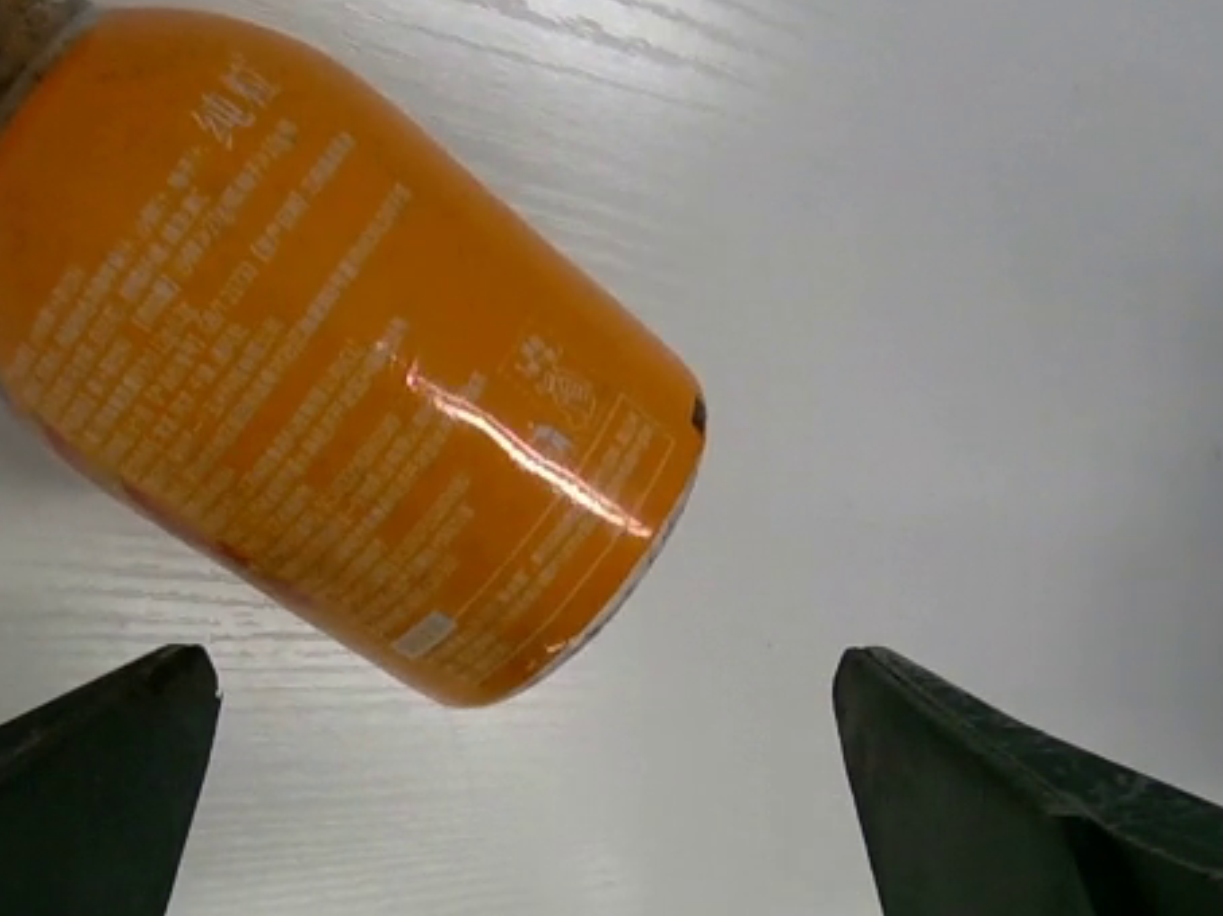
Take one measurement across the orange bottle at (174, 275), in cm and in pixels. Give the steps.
Actual span ~ 5.6 cm
Opposite edges: (49, 443), (333, 64)
Span in pixels = sqrt((333 - 49)**2 + (443 - 64)**2) = 474 px
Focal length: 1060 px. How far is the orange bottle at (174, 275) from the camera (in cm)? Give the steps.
Distance = focal length * actual span / span in pixels = 1060 * 5.6 / 474 = 12.5 cm
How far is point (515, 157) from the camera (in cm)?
18.5
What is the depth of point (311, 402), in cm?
11.8
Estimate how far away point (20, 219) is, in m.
0.111
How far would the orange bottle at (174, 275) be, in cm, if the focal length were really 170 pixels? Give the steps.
Distance = focal length * actual span / span in pixels = 170 * 5.6 / 474 = 2.0 cm
